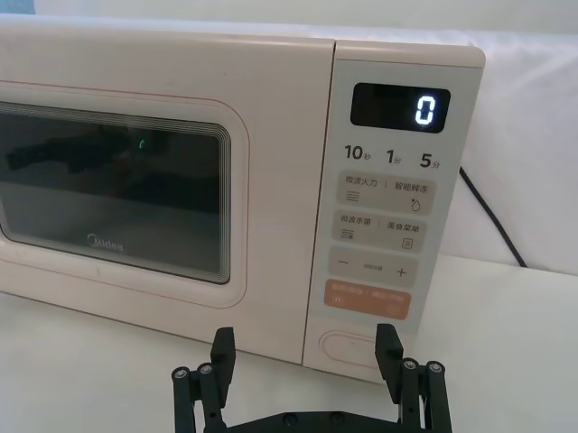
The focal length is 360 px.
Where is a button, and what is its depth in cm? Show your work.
Position in the image: (380, 268)
Opposite edges: (330, 259), (415, 274)
Span in pixels = sqrt((415 - 330)^2 + (274 - 259)^2) = 86 px
Real span: about 5.6 cm
Depth = focal length * real span / span in pixels = 360 * 5.6 / 86 = 23.4 cm
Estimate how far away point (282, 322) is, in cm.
27.1
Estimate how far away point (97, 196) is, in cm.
27.7
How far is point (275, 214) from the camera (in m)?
0.24
